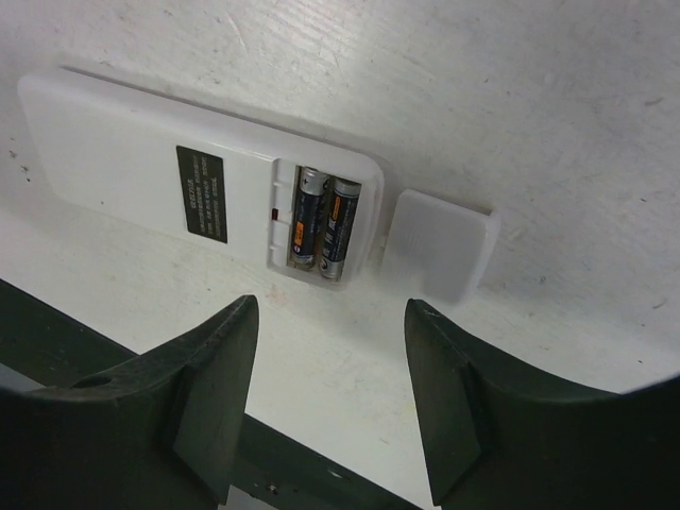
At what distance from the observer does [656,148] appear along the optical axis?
112 millimetres

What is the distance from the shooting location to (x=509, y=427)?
60 mm

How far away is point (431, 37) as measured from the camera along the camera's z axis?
11.1 centimetres

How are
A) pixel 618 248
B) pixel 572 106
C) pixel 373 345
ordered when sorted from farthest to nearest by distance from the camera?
pixel 373 345
pixel 618 248
pixel 572 106

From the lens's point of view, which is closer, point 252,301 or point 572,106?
point 572,106

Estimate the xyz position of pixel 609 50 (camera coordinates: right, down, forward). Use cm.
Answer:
(6.7, -5.0, 10.2)

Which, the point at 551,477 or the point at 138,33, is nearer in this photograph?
the point at 551,477

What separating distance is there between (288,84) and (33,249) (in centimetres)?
19.6

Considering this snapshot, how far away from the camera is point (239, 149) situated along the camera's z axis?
0.435 feet

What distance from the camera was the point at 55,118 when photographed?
0.481 ft

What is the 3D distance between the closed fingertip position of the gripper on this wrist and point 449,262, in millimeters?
47

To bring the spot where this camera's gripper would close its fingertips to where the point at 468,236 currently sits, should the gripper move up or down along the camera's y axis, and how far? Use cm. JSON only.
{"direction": "up", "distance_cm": 2.5}

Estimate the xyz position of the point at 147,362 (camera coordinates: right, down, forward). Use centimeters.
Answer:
(-3.9, 2.2, 8.5)

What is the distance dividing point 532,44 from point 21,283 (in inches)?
12.07

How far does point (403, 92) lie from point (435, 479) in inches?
4.16

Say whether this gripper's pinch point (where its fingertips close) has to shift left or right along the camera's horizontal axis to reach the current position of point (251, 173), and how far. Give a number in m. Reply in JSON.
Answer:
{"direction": "left", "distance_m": 0.025}

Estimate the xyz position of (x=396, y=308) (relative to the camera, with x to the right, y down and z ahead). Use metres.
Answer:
(0.025, 0.023, 0.178)

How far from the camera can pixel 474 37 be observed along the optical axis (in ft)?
0.356

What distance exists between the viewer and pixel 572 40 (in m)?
0.103

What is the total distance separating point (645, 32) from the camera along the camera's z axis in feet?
0.320

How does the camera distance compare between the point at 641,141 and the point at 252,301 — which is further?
the point at 252,301

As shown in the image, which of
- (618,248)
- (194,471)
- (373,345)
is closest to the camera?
(194,471)

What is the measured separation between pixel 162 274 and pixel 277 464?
0.616ft

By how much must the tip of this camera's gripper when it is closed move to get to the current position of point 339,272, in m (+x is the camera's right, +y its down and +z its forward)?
(0.004, -0.012, 0.009)

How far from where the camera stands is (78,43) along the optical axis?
0.474 ft

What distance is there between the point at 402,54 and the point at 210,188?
0.076 m
